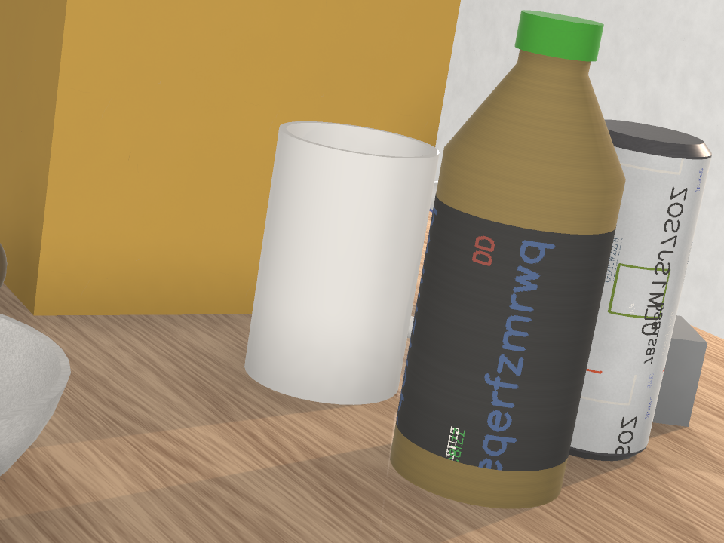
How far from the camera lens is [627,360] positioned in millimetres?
591

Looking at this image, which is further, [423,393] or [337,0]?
[337,0]

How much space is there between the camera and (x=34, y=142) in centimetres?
67.1

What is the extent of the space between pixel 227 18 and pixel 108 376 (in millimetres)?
177

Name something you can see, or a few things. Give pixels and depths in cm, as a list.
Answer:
- bottle (512, 280): 51.8 cm

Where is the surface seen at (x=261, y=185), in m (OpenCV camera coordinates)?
(-0.048, -0.041, 0.707)

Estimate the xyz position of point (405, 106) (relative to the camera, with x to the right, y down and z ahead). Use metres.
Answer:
(0.022, -0.082, 0.732)

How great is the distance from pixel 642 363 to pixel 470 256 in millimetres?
111

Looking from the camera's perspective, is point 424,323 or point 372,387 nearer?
point 424,323

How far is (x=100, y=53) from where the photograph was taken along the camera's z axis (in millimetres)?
648

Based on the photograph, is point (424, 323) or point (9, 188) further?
point (9, 188)

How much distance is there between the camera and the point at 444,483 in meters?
0.542

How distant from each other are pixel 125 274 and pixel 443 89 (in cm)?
18.6

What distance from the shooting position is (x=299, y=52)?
2.281 ft

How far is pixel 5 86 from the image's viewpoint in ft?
2.332

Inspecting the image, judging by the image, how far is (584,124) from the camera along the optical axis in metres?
0.519

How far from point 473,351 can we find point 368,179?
10.2 cm

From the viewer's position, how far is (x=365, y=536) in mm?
500
